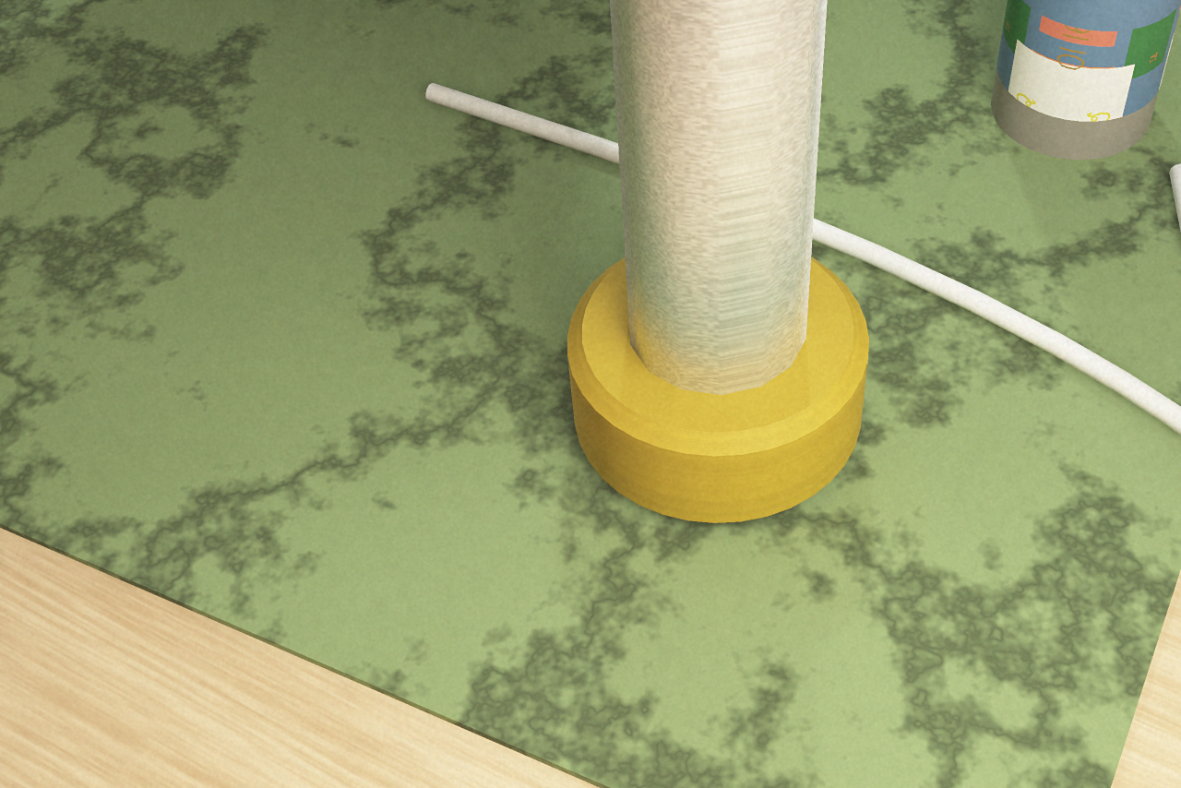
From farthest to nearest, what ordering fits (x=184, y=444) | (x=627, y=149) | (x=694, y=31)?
(x=184, y=444), (x=627, y=149), (x=694, y=31)

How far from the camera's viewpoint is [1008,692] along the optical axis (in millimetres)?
373

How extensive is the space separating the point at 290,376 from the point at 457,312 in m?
0.051

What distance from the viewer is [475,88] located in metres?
0.528

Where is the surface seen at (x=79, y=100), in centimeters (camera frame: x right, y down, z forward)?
(-16.9, -9.8, 53.6)

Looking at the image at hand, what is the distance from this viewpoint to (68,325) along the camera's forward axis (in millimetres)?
468

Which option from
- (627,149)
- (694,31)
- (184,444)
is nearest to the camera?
(694,31)

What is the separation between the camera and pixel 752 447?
1.259 ft

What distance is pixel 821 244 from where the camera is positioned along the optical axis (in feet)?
1.548

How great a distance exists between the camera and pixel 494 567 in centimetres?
40.4

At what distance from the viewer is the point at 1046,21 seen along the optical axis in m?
0.459

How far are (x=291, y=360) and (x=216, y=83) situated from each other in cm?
13.2

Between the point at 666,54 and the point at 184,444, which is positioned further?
the point at 184,444

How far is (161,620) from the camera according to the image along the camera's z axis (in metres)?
0.403

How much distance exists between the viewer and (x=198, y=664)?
0.394 metres

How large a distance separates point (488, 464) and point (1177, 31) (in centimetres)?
27.6

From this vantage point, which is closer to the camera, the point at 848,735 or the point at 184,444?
the point at 848,735

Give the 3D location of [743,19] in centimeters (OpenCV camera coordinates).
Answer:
(2.9, -7.1, 30.8)

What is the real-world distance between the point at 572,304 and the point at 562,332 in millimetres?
11

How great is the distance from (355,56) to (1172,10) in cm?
25.8

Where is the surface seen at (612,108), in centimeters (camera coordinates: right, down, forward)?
(0.7, -9.1, 51.7)

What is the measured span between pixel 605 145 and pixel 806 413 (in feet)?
0.476
